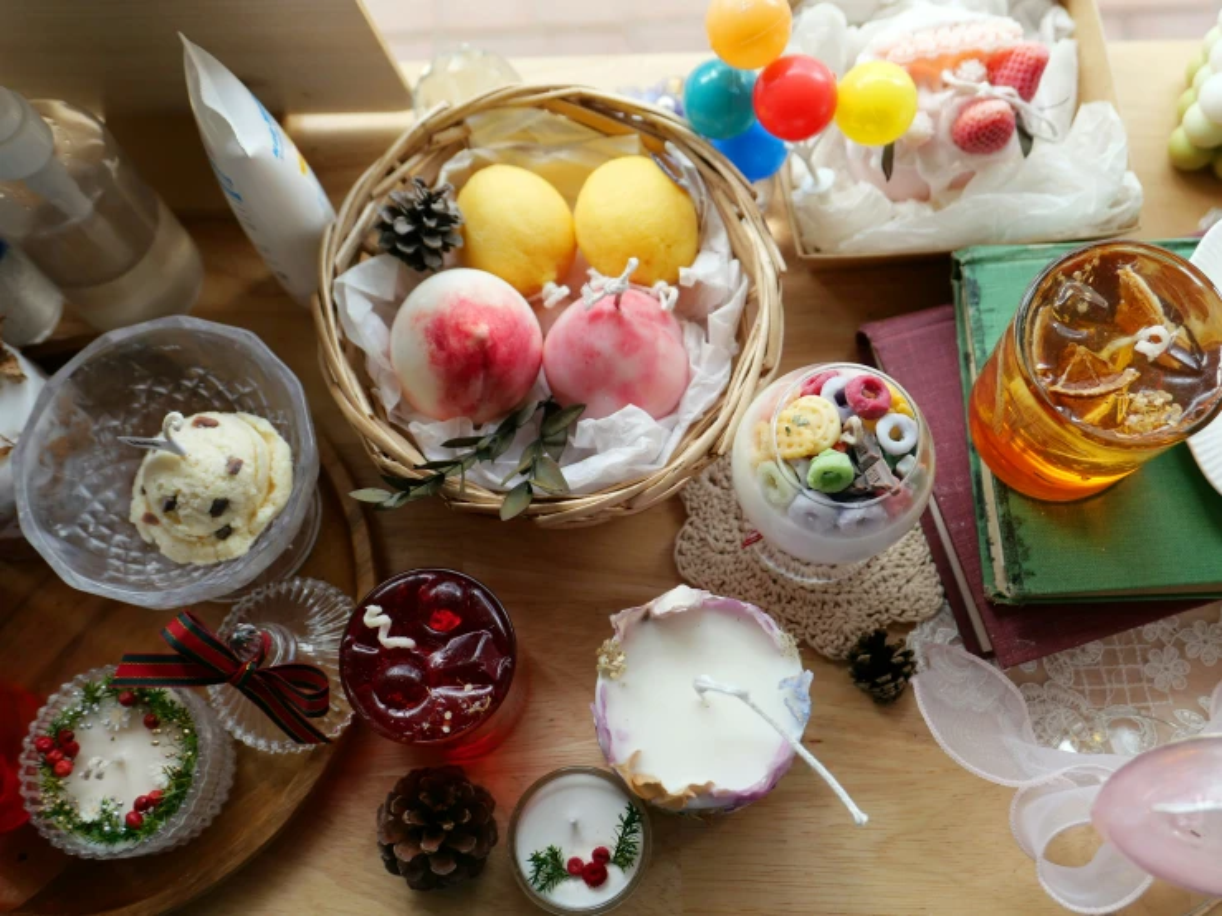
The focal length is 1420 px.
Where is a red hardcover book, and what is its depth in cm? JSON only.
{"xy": [956, 511], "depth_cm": 68.5}
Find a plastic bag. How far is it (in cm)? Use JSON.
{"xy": [260, 174], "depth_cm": 66.1}
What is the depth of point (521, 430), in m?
0.690
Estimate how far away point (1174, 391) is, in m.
0.622
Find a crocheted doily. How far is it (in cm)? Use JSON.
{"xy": [794, 601], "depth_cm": 69.0}
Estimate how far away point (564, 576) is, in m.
0.707
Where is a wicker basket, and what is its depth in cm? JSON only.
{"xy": [427, 166], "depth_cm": 71.0}
